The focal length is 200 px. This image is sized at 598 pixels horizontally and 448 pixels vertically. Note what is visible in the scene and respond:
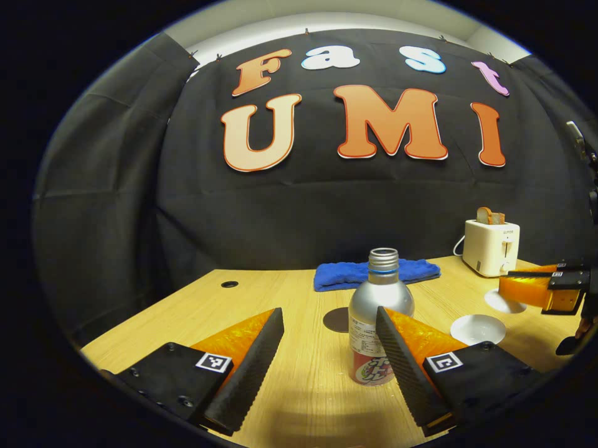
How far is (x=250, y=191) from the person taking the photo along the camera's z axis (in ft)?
1.989

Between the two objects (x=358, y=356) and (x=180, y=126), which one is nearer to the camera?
(x=358, y=356)

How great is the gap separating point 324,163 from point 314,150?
0.179 feet

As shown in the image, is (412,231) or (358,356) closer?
(358,356)

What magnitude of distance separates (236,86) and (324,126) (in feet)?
1.477

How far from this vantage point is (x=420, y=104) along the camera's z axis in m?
0.467

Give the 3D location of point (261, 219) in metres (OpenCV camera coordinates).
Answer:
(-0.116, -0.017, 0.614)

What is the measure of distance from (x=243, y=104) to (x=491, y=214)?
36.70 inches

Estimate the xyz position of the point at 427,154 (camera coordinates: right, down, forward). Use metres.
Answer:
(0.394, -0.257, 0.497)

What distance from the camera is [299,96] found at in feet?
1.729

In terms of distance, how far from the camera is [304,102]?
53.0cm

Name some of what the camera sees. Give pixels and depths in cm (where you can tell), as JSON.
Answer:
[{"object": "teacup", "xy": [478, 328]}, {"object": "dark round coaster", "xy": [336, 320], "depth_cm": 33.8}, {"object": "water bottle", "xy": [365, 312]}]

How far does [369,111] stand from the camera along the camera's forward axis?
0.497 metres

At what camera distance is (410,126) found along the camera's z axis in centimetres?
48.7

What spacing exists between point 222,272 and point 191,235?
19.5cm

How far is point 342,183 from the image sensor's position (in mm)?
554

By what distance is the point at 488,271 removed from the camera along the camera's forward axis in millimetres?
349
